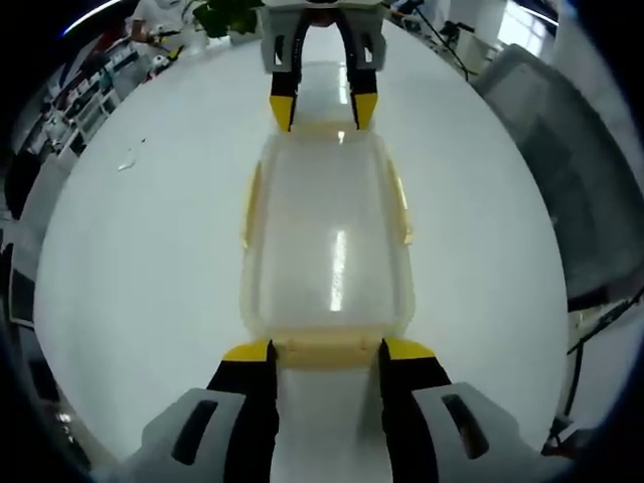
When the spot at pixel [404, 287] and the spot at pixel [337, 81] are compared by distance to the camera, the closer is the spot at pixel [404, 287].
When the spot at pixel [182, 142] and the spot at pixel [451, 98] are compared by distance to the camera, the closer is the spot at pixel [182, 142].
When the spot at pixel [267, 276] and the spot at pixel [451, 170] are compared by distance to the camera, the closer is the spot at pixel [267, 276].
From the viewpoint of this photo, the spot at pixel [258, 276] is 0.14 metres away.
